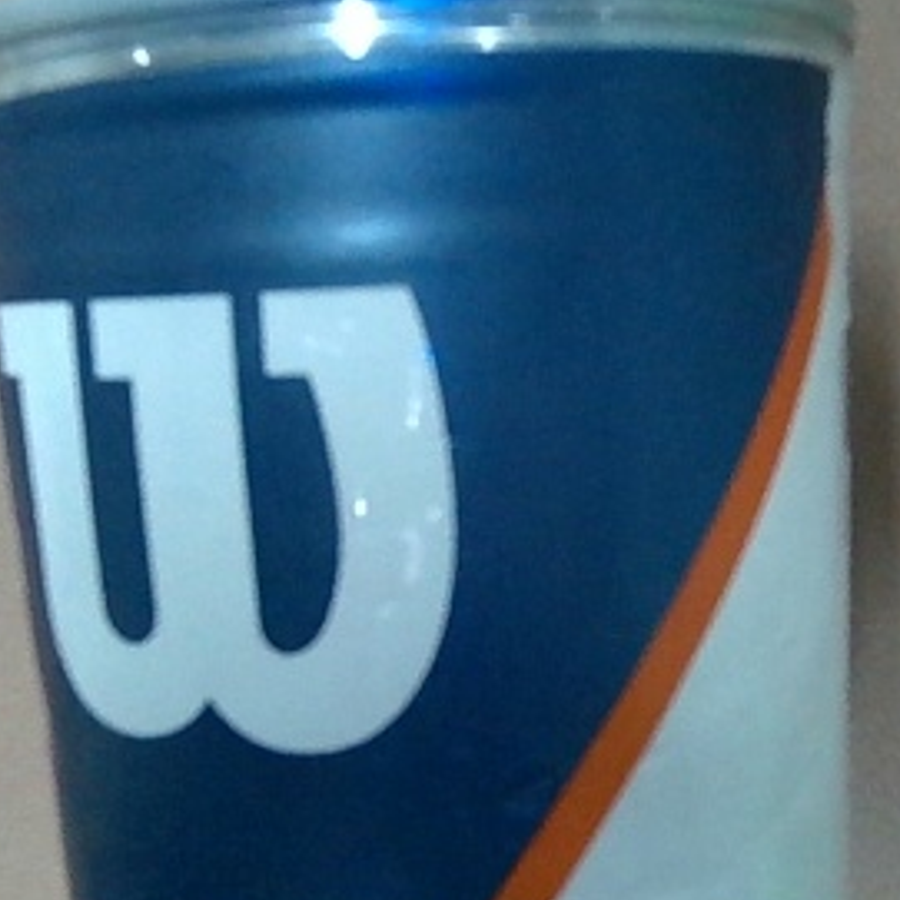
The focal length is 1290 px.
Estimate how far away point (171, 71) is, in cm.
7.7
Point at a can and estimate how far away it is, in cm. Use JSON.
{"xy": [410, 267], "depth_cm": 7.8}
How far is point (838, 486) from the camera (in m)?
0.100
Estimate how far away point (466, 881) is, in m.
0.087
